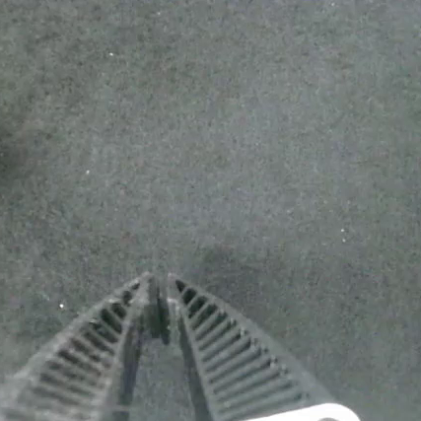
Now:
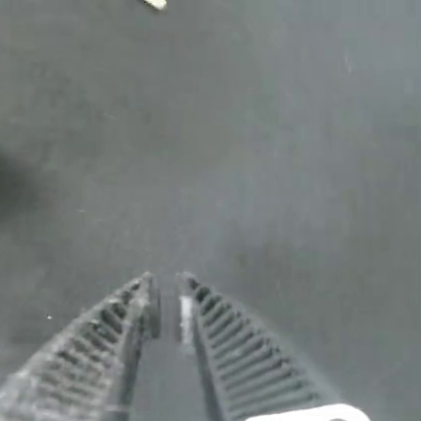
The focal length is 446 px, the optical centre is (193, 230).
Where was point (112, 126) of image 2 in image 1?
[95, 65]
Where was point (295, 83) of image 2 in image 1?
out of view
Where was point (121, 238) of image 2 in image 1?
[128, 199]
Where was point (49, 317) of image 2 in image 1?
[58, 308]
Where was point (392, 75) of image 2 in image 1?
out of view
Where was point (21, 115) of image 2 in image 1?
out of view
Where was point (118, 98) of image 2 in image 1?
[96, 28]
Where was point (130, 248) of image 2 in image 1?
[141, 211]
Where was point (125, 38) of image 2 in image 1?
out of view
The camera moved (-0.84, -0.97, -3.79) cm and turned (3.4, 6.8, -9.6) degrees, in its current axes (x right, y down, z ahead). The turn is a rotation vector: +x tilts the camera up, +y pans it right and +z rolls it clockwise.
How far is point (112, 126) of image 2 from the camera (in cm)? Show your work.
In image 1: (95, 65)
Lens distortion: small
With the camera's turn undone = (95, 65) rotated by (-3.4, -6.8, 9.6) degrees = (68, 72)
Shift in y = 72 - 126 = -54 px
Pixels from centre = 72 - 230 = -158 px
Depth = (focal length * move down - pixels from centre * move ahead) / shift = (446 * (-0.97) - (-158) * (-3.79)) / (-54) = (-432.62 - 598.82) / (-54) = -1031.44 / (-54) = 19.1 cm
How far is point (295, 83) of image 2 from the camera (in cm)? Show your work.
In image 1: out of view, so can't triangulate
Depth by eye ≈ 20.9 cm
